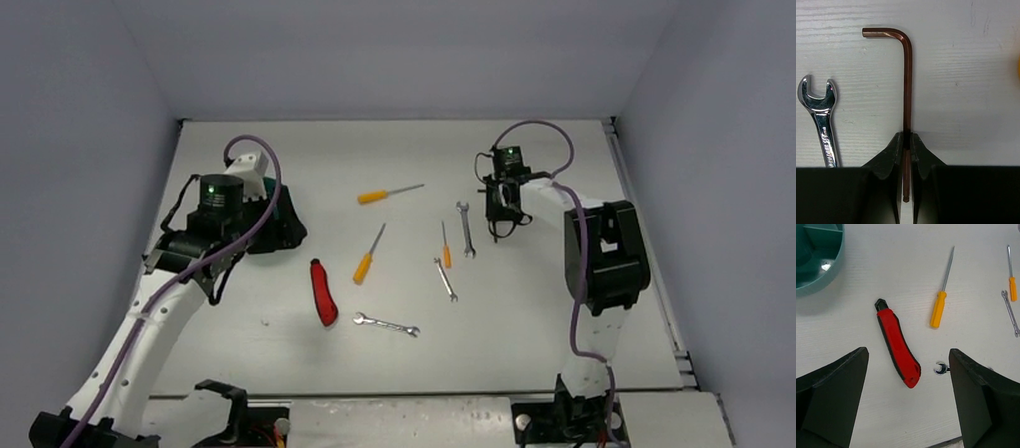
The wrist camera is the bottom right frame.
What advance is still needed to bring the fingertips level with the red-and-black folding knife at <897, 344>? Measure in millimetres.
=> 107 mm in the pointing direction.
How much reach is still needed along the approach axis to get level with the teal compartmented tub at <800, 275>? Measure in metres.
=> Approximately 0.157 m.
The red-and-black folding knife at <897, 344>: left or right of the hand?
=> Left, as far as I can tell.
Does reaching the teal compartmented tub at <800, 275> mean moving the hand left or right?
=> That's left.
